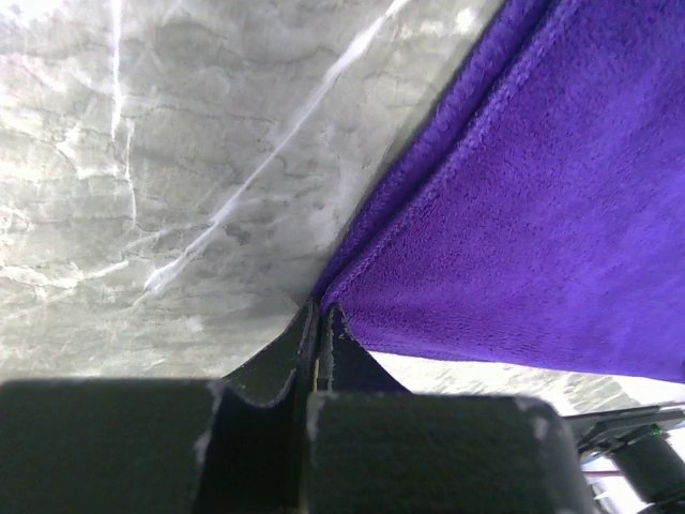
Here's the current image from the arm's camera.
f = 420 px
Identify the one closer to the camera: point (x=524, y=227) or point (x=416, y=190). point (x=416, y=190)
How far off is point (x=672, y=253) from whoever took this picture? approximately 19.9 cm
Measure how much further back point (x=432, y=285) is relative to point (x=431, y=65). approximately 5.3 cm
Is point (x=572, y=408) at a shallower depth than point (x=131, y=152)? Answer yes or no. no
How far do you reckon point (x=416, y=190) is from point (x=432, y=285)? approximately 4.4 cm
